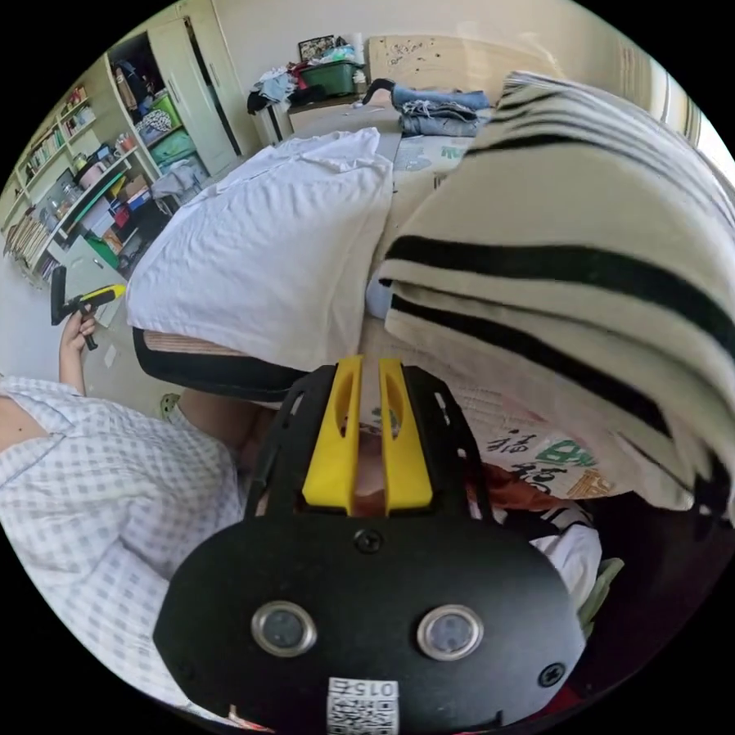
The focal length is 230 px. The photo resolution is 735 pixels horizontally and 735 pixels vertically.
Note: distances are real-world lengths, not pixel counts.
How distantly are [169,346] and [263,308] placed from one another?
21.0cm

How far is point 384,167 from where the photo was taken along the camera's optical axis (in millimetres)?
361

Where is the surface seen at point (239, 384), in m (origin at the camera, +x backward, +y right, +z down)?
(-0.264, -0.162, 0.021)

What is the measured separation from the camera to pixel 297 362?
238 mm

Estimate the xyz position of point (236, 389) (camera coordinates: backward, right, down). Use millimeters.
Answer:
(-261, -164, 27)

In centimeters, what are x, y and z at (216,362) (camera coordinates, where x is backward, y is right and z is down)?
(-27.4, -20.6, -0.6)

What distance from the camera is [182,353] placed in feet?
0.946

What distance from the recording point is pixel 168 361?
292 millimetres

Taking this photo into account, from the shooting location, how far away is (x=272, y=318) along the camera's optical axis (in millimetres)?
246

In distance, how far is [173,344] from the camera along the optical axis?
29.2 cm

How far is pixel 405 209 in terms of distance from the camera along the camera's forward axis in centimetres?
29.6

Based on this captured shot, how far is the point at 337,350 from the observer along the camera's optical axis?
23.0 centimetres

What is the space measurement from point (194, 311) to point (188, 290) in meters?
0.042

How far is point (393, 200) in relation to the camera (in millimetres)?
309
